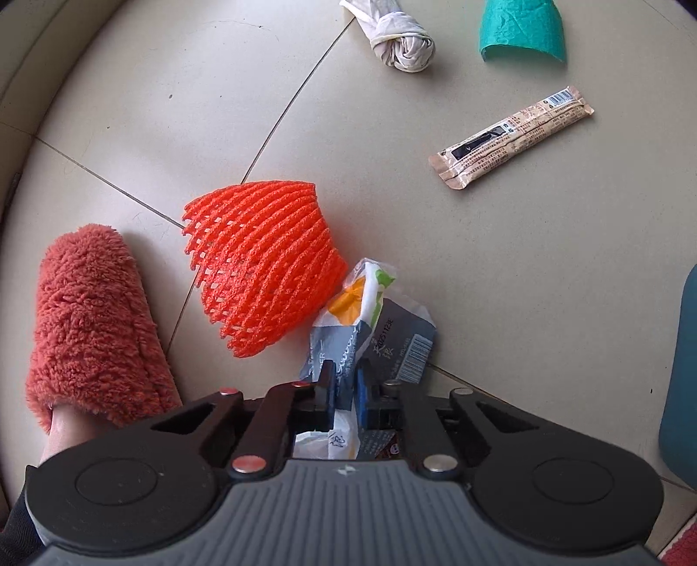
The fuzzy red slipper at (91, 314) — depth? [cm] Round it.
Close to 18cm.
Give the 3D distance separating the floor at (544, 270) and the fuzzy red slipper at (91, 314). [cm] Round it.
32cm or so.
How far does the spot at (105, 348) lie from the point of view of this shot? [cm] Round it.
That's 18cm.
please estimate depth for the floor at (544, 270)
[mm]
I'd estimate 198mm.
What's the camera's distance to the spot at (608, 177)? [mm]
The spot at (608, 177) sits about 189mm away.
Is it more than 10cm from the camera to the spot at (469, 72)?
Yes
